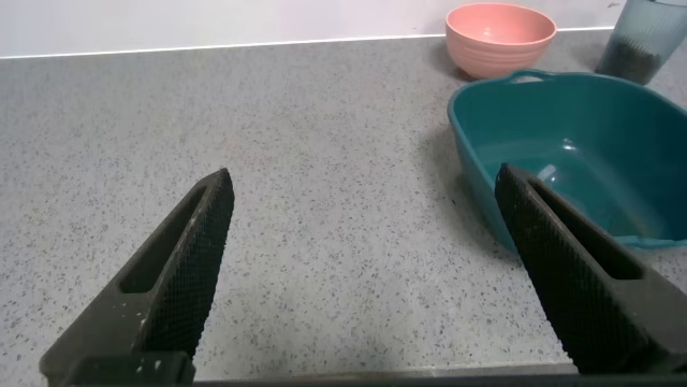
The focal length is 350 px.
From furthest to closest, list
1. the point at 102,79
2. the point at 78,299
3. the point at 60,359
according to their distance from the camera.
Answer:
the point at 102,79 > the point at 78,299 > the point at 60,359

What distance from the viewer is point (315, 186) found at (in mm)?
362

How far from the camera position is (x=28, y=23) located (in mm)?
572

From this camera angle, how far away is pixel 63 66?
1.930 feet

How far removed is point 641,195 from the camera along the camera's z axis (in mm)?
323

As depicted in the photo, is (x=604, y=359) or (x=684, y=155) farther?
(x=684, y=155)

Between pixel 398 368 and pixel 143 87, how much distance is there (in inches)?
20.62

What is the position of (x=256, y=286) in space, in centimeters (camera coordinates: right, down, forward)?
(-6.6, 7.7, 28.3)

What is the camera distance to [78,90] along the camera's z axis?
524mm

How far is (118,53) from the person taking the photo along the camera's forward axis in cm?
61.6

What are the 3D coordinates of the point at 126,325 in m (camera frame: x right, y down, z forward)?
(-0.040, 0.025, 0.065)

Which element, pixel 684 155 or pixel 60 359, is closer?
pixel 60 359

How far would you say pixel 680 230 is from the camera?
0.287 m

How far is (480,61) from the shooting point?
46.2 cm

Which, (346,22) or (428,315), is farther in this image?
(346,22)

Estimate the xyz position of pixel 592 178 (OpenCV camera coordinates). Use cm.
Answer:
(26.2, -1.4, 35.2)

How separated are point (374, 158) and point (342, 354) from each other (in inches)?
8.44

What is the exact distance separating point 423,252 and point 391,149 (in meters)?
0.141

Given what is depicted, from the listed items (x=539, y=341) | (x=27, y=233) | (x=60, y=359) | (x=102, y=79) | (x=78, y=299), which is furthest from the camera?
(x=102, y=79)

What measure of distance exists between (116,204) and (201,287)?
324 mm

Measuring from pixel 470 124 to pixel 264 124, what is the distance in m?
0.247

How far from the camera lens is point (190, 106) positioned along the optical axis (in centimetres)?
47.8

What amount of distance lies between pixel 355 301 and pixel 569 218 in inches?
8.04
